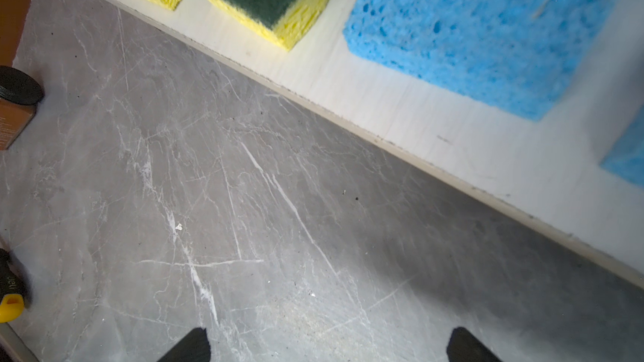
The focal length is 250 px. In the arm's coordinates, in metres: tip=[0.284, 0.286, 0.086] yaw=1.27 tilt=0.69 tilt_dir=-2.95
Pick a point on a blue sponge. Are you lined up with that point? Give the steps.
Blue sponge: at (494, 38)
Going straight down, the gripper lands at: (371, 294)
Offset right in the picture ≈ 0.059 m
Offset up in the picture ≈ 0.094 m
Picture right, in the arm's axes = (cos(yaw), sin(yaw)) = (cos(1.27), sin(1.27)) = (0.296, 0.955)
Picture up, in the arm's axes = (-sin(yaw), cos(yaw)) = (-0.955, 0.296)
Move = offset right · picture right + offset up · picture up = 0.059 · (0.296, 0.955) + 0.094 · (-0.955, 0.296) = (-0.072, 0.084) m
Target = tip + move = (0.284, 0.286) + (-0.072, 0.084) = (0.212, 0.370) m
Distance to move = √((-0.072)² + 0.084²) = 0.111 m
Lined up (within 0.02 m)? 0.111 ≥ 0.02, so no
